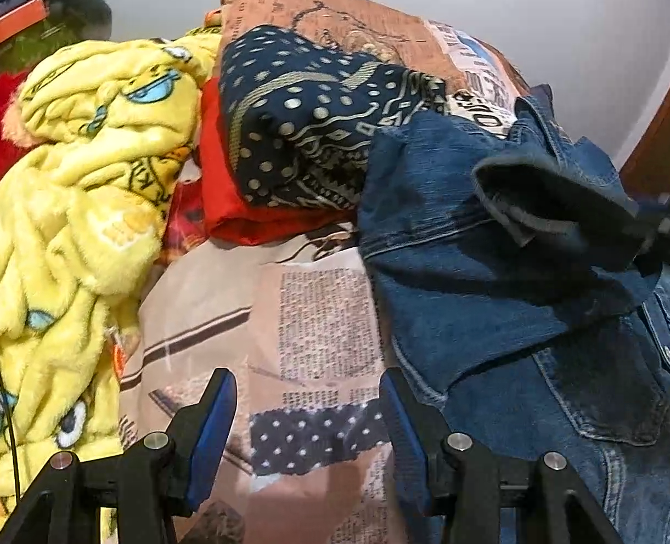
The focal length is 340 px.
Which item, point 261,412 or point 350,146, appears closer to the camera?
point 261,412

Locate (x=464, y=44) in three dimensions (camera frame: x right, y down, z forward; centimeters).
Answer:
(28.0, -47.9, 55.3)

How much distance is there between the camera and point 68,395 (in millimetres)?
178

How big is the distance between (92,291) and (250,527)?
7.79 inches

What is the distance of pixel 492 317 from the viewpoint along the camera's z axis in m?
0.18

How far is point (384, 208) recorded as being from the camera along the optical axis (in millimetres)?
228

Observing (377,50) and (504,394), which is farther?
(377,50)

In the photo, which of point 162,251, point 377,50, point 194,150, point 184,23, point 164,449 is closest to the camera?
point 164,449

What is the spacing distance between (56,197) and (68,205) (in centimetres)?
1.9

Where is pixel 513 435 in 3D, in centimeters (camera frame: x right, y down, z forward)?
(9.1, 7.9, 13.7)

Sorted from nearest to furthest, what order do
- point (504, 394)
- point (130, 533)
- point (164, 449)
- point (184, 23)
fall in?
1. point (130, 533)
2. point (164, 449)
3. point (504, 394)
4. point (184, 23)

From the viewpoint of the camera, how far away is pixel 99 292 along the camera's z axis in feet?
0.67

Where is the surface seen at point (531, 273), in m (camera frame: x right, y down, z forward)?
(0.122, -0.001, 0.184)

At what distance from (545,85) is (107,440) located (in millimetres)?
1891

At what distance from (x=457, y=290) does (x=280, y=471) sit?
0.15 meters

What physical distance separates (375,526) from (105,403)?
0.702 feet

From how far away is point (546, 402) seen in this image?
0.464 feet

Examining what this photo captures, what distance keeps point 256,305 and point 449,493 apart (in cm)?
18.0

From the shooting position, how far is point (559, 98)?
1.35 meters

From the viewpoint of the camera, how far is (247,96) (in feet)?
0.68

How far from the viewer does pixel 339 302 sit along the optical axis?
22.3 cm

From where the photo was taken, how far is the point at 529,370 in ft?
0.52

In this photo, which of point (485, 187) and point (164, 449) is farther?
point (485, 187)
